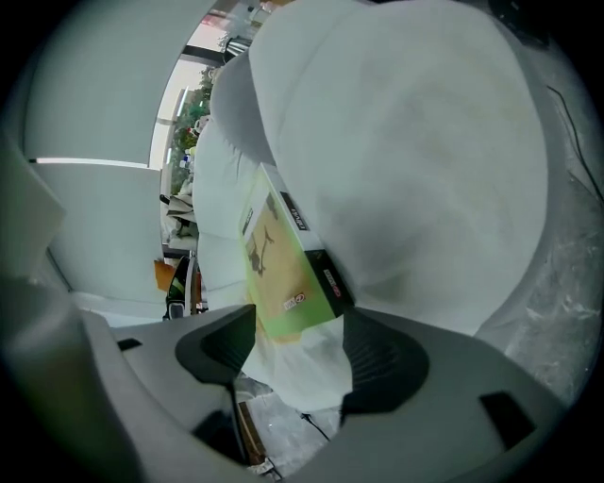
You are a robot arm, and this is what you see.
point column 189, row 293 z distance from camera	23.6 inches
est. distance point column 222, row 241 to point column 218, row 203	5.8 inches
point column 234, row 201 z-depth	17.4 inches
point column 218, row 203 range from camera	18.5 inches
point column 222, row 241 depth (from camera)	20.4 inches
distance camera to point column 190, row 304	23.0 inches
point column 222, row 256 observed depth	20.1 inches
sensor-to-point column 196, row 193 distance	20.5 inches
